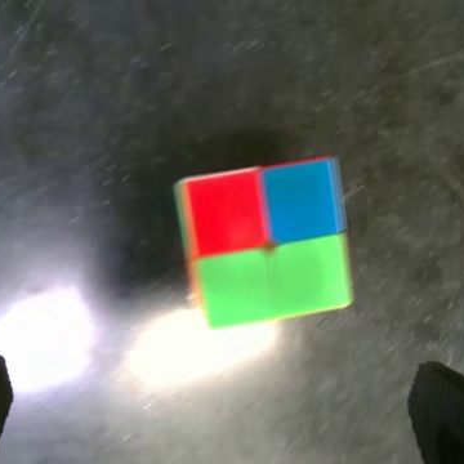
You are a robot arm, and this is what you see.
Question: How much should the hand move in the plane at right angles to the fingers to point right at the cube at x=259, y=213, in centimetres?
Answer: Right: 1.5 centimetres / up: 1.4 centimetres.

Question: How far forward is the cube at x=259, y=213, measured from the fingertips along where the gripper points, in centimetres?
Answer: Around 5.4 centimetres.

